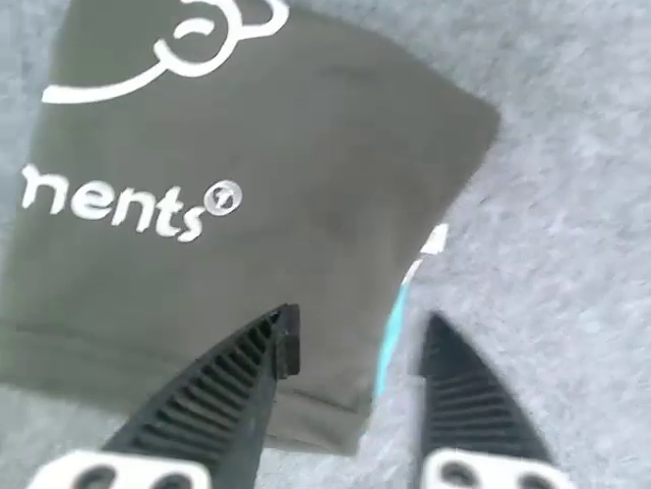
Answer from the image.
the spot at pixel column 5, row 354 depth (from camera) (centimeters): 16.4
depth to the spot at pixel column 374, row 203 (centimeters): 17.4
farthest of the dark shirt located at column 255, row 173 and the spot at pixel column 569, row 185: spot at pixel column 569, row 185
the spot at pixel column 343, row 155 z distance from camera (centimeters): 17.1
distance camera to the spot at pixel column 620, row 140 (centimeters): 24.7
